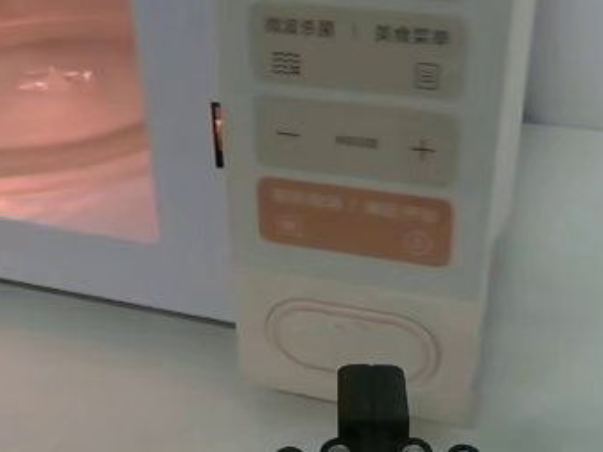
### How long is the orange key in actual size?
5.9 cm.

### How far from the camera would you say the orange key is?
21.2 cm.

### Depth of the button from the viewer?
23.2 cm.

